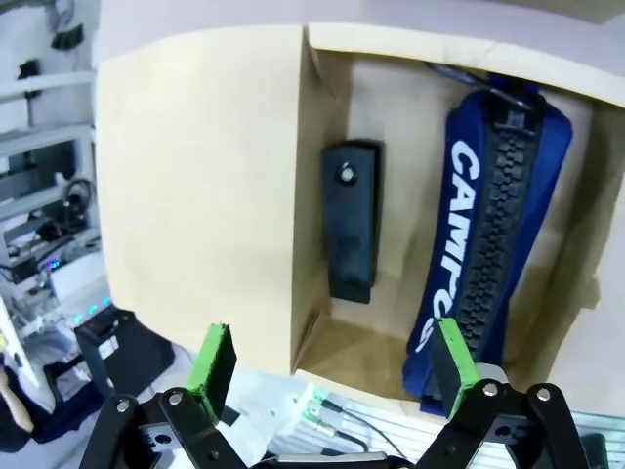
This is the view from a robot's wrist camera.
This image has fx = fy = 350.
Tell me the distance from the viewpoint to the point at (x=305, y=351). 27.4 cm
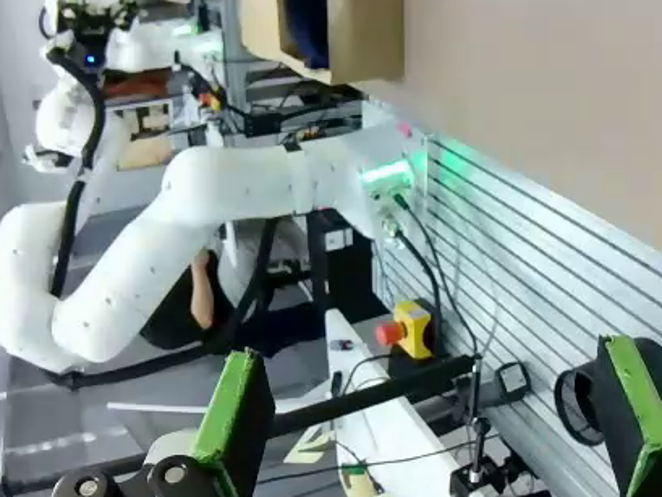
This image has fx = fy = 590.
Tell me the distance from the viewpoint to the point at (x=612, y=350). 12.5 cm
